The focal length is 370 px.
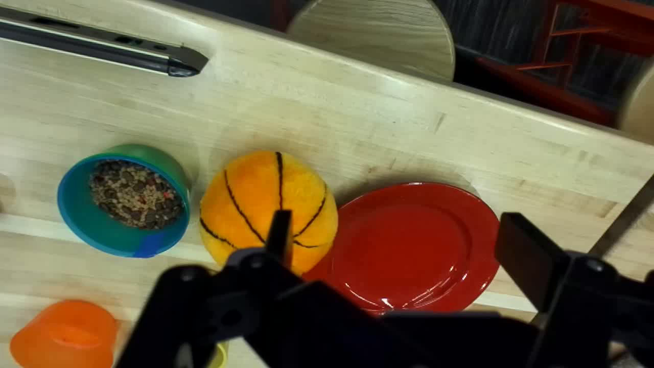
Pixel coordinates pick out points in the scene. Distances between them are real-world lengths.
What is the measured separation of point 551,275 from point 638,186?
474mm

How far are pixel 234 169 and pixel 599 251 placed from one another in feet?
1.739

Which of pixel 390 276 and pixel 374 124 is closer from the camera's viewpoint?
pixel 374 124

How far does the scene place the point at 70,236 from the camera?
44.1cm

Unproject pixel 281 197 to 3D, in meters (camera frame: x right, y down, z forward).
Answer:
(-0.042, 0.011, 0.337)

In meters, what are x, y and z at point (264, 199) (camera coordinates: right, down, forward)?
(-0.056, 0.014, 0.335)

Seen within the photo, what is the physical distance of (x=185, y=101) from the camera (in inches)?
14.58

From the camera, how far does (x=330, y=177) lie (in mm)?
429

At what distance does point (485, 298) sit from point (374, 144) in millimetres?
322

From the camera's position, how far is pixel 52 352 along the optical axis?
0.468m

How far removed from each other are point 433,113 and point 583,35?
124.9cm

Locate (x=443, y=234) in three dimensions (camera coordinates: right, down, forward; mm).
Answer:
(148, 64, 479)

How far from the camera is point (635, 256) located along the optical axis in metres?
0.543

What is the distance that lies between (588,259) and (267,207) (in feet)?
0.835

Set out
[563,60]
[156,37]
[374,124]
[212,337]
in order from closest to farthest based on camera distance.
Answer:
1. [212,337]
2. [156,37]
3. [374,124]
4. [563,60]

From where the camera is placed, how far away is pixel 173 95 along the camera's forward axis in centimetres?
36.6

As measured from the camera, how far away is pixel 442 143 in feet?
1.369

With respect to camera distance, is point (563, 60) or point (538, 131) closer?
point (538, 131)

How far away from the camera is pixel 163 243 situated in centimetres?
39.1

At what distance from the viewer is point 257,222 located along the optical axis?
0.333 meters

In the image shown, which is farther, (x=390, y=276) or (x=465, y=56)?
(x=465, y=56)

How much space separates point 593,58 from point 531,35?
28.2cm

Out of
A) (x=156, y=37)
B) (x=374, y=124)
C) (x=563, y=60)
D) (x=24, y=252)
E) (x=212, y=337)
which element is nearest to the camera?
(x=212, y=337)
